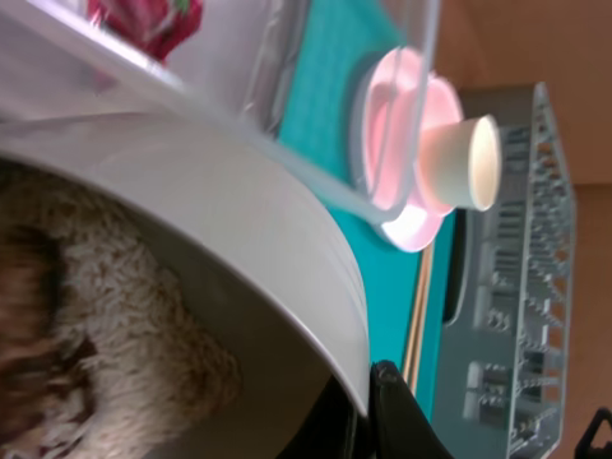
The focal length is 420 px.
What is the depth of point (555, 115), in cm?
79.9
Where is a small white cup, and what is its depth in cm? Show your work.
Pixel: (460, 148)
Opposite edges: (456, 124), (464, 207)
Size in pixels = sqrt((464 - 456)**2 + (207 - 124)**2) = 83 px
True size ~ 6.5 cm
Depth = focal length * true size / size in pixels = 420 * 6.5 / 83 = 32.9 cm
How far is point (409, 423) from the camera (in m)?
0.063
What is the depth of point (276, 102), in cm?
25.6
